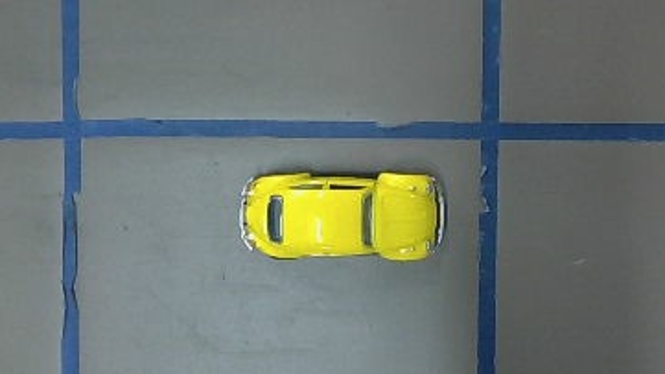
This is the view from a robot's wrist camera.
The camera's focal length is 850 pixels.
> Would the car make it through a 3 cm-wide passage? Return a boolean.
false
> What's the end-to-end length of the car? In cm, please.
The physical length of the car comes to roughly 11.5 cm.
